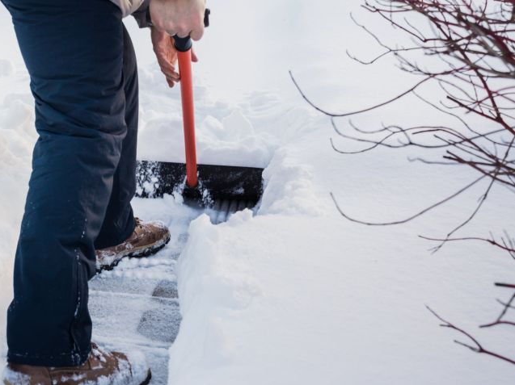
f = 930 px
The width across the brown hiking boot at (135, 244) works out to 0.13 m.
The width across the snow shovel works out to 0.46 m.
Looking through the camera, the brown hiking boot at (135, 244) is about 3.09 m away.
